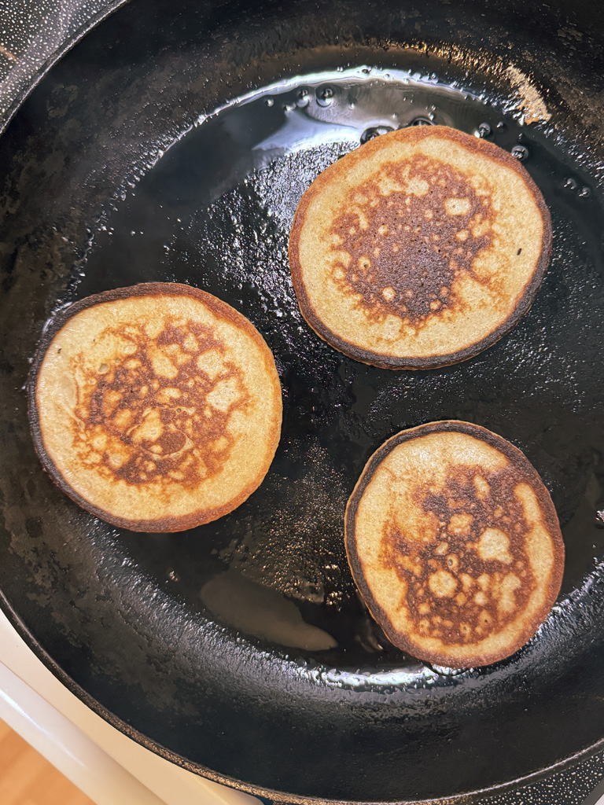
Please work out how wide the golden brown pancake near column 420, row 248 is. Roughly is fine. about 9 centimetres
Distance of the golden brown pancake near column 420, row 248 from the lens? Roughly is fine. about 18 centimetres
